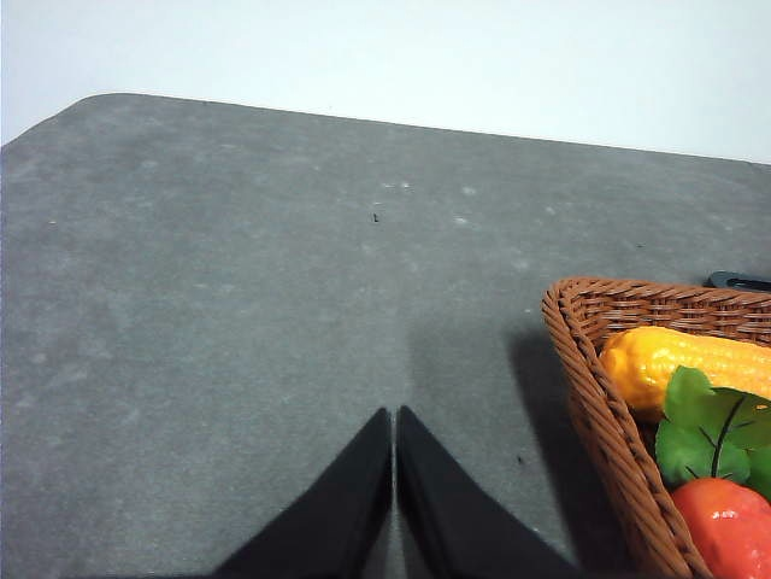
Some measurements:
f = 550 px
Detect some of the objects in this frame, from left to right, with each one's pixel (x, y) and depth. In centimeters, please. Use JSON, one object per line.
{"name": "brown wicker basket", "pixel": [581, 314], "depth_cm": 29.8}
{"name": "yellow corn cob", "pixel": [641, 361], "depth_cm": 26.2}
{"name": "green leaf", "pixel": [705, 430], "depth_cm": 22.4}
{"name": "black plastic object", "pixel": [718, 279], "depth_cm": 45.1}
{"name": "red tomato", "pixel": [729, 522], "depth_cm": 19.6}

